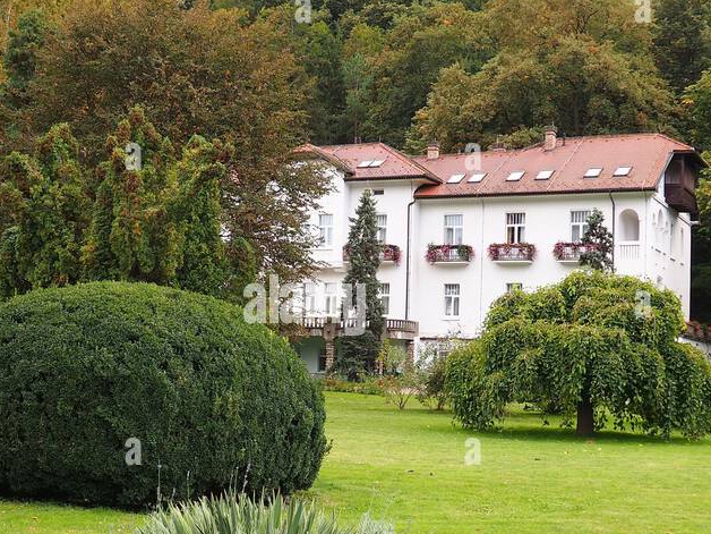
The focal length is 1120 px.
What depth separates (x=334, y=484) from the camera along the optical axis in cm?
1376

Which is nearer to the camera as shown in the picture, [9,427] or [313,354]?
[9,427]

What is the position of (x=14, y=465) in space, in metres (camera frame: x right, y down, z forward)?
(-3.47, 2.01, 11.16)

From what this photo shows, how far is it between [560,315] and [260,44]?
15.8 meters

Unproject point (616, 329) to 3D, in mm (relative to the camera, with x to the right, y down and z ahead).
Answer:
(5308, 1283, 23128)

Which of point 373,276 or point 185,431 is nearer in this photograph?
point 185,431

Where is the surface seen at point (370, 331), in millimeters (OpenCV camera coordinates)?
(665, 2855, 49544)

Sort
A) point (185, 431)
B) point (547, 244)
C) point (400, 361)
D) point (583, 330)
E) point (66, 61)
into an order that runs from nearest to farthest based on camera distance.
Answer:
point (185, 431), point (583, 330), point (66, 61), point (400, 361), point (547, 244)

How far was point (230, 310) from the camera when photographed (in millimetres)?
12335

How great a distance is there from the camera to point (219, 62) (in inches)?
1330

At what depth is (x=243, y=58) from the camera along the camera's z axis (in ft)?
112

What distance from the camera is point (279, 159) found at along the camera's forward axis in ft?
112

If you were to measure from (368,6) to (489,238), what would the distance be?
25134 mm

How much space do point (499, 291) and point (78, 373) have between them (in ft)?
139

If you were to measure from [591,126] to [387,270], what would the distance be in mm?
13415

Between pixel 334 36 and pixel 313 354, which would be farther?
pixel 334 36

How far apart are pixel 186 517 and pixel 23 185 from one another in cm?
1079

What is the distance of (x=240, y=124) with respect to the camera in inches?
1305

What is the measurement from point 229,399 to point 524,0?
52.4m

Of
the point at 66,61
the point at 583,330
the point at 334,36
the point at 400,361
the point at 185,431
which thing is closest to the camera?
the point at 185,431

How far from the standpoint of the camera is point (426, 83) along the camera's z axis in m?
63.6

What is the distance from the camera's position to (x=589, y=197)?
49.3m

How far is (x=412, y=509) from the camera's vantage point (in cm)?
1209
